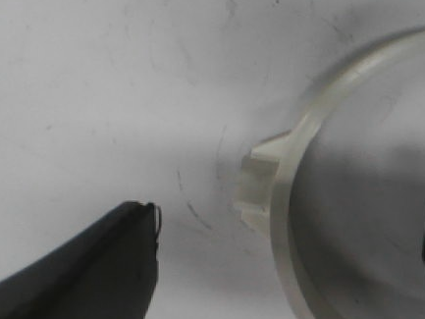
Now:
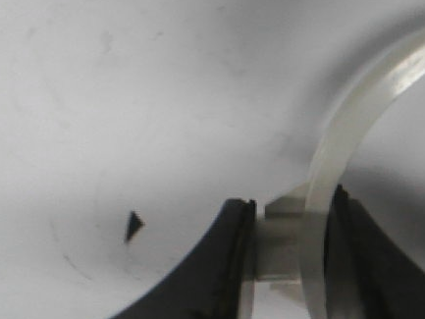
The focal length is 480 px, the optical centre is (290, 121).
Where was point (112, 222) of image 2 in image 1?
[231, 174]
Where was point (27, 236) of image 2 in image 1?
[156, 185]
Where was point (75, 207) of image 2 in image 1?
[198, 160]
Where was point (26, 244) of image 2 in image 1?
[155, 194]
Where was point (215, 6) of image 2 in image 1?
out of view
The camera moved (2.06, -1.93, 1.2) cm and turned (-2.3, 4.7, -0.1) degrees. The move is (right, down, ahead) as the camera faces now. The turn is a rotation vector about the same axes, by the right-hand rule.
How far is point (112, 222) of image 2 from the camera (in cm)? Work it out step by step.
Same point in image 1: (231, 174)
Lens distortion: small
With the camera's turn undone = (231, 174) rotated by (2.3, -4.7, 0.1) degrees = (191, 155)
Parallax in x = 191 - 112 = 79 px
Pixels from centre = 191 - 290 = -99 px
Depth = (focal length * move right - pixels from centre * move ahead) / parallax = (480 * 2.06 - (-99) * 1.2) / 79 = (988.8 - (-118.8)) / 79 = 1107.6 / 79 = 14.0 cm
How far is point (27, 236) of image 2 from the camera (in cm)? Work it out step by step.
Same point in image 1: (156, 185)
Lens distortion: small
With the camera's turn undone = (156, 185) rotated by (2.3, -4.7, 0.1) degrees = (113, 167)
Parallax in x = 113 - 27 = 86 px
Pixels from centre = 113 - 290 = -177 px
Depth = (focal length * move right - pixels from centre * move ahead) / parallax = (480 * 2.06 - (-177) * 1.2) / 86 = (988.8 - (-212.4)) / 86 = 1201.2 / 86 = 14.0 cm
